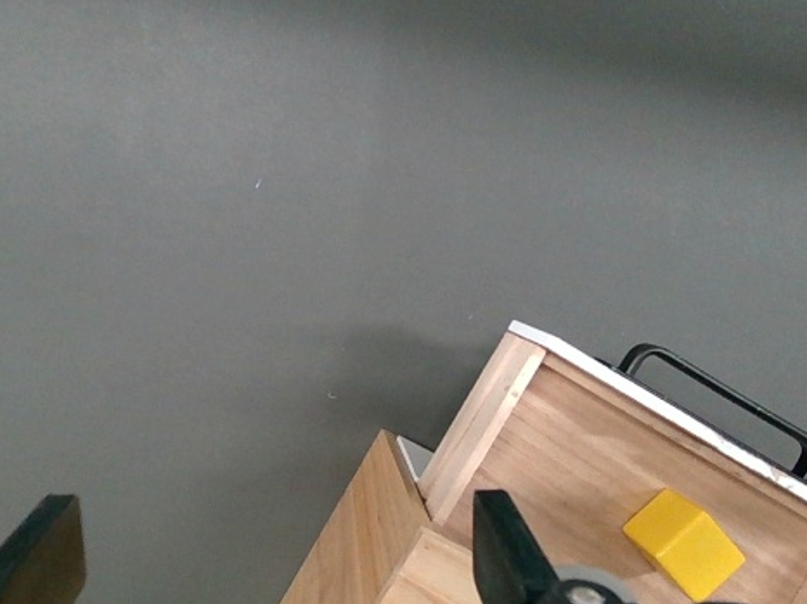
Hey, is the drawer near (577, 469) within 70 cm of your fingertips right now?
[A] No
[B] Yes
B
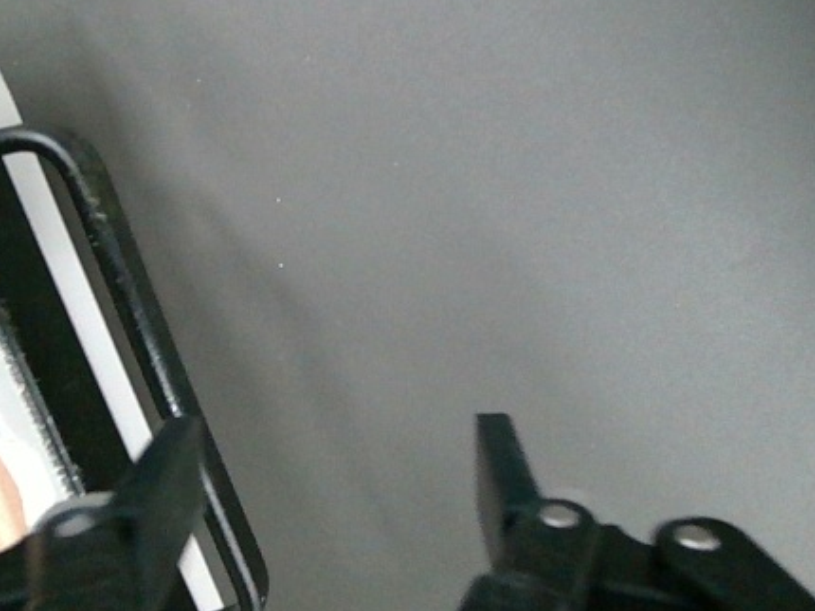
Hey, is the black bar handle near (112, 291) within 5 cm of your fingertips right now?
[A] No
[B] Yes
A
